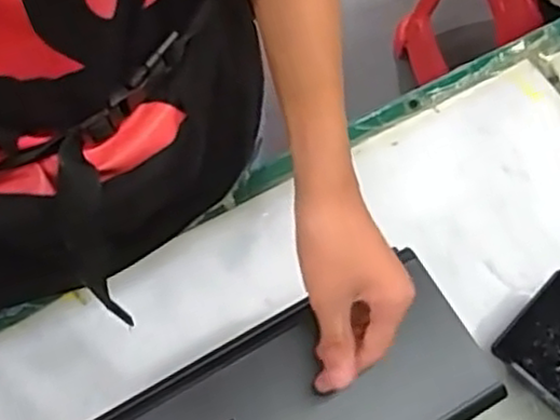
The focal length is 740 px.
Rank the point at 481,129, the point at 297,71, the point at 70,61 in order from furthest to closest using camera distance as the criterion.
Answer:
the point at 481,129 → the point at 297,71 → the point at 70,61

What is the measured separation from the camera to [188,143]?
1.530ft

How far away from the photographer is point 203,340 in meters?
0.748

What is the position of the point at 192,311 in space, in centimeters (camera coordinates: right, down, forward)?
(-8.9, 10.4, 75.7)

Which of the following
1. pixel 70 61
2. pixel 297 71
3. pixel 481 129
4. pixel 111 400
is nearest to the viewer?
pixel 70 61

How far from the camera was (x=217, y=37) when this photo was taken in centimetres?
46.4

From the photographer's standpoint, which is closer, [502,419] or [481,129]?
[502,419]

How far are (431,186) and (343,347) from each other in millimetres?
361

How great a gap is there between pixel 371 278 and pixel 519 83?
0.467 m

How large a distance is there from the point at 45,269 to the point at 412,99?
0.479 metres

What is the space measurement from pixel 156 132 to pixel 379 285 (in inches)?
6.51

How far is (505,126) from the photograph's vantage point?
813 mm

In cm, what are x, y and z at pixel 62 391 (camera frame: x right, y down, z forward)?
(-21.2, 17.7, 72.3)

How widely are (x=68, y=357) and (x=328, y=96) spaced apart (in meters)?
0.424

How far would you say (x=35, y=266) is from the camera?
19.33 inches

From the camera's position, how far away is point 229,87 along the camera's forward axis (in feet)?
1.571

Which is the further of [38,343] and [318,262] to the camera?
[38,343]

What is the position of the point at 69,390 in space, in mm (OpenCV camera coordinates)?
(-205, 175, 722)

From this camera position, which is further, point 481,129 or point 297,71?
point 481,129

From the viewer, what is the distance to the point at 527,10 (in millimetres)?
1191

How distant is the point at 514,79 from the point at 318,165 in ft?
1.521

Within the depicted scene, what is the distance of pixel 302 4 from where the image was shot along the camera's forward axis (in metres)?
0.443

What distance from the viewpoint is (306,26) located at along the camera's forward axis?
1.463 ft
